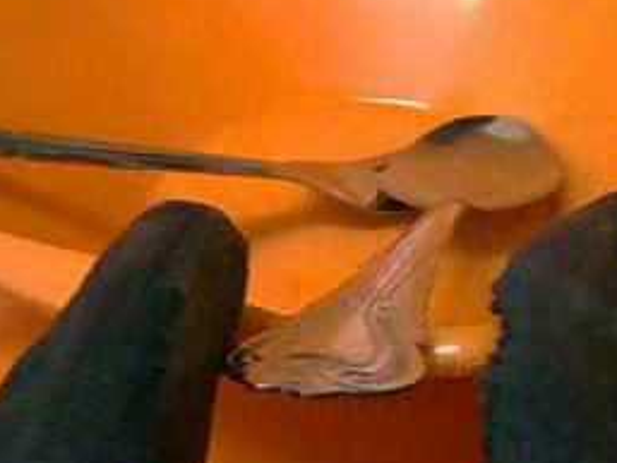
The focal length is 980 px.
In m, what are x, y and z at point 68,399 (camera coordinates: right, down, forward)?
(-0.017, 0.012, 0.071)

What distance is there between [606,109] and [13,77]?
0.13m

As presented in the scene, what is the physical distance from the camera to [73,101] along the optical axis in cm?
22.2

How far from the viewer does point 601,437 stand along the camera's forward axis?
0.07m

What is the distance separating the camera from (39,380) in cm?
7.3

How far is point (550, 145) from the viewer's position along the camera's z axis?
22.0 cm

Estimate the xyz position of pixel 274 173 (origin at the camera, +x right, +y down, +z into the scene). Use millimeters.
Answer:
(-8, -13, 213)

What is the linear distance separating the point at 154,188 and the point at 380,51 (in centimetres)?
7.2

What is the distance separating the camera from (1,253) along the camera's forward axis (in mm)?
129

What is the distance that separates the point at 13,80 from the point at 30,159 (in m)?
0.05

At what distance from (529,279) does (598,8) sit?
155mm

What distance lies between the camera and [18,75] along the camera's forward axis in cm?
21.2

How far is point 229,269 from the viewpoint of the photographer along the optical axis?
0.10 meters

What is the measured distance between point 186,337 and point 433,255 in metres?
0.07

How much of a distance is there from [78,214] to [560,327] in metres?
0.13

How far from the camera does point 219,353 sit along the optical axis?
0.307 ft

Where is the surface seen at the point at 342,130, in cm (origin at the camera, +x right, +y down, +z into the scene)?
(0.8, -2.6, 24.4)

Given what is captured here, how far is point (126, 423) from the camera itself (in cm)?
7.0
